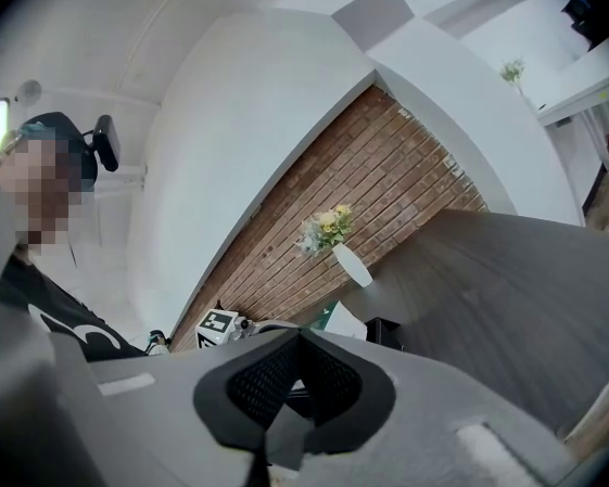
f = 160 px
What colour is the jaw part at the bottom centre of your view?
It is black.
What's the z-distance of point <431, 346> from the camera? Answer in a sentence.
The depth at point <431, 346> is 8.0 inches.
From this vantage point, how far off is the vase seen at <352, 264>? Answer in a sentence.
In camera coordinates, the vase seen at <352, 264> has a depth of 25.0 inches.
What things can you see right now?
A person in a cap, flowers in a vase, a brick wall, a dark tabletop and gripper jaws.
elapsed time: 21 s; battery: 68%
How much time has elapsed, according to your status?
21 seconds have elapsed.
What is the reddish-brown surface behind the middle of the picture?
A brick wall.
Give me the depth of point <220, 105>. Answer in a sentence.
The image puts point <220, 105> at a depth of 30.6 inches.
